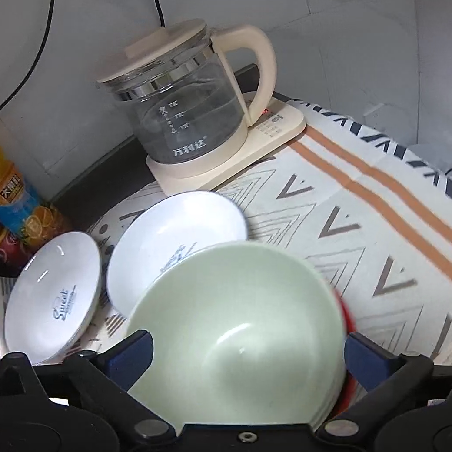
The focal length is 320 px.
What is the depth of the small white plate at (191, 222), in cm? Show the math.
Real size ≈ 16.7 cm
Edge pixels: (106, 283), (232, 201)
Apparent size = √((232 - 106)² + (283 - 201)²) = 150 px
Depth = focal length × real size / apparent size = 320 × 16.7 / 150 = 35.6 cm
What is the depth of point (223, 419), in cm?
22.0
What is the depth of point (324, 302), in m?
0.18
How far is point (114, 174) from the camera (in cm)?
48.7
